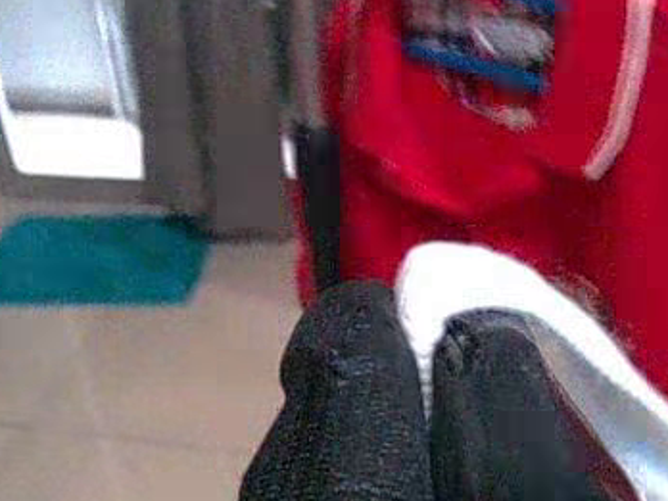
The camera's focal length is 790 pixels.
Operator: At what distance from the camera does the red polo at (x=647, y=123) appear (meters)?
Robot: About 0.370 m from the camera.
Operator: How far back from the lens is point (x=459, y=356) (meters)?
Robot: Approximately 0.077 m.
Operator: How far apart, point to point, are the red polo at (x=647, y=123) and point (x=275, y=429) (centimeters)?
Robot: Best guess: 34.7 cm.
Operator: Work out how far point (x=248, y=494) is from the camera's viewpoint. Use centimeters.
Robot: 6.5 cm, roughly.
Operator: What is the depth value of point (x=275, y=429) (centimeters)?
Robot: 6.8 cm.
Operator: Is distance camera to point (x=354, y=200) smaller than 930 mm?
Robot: Yes.
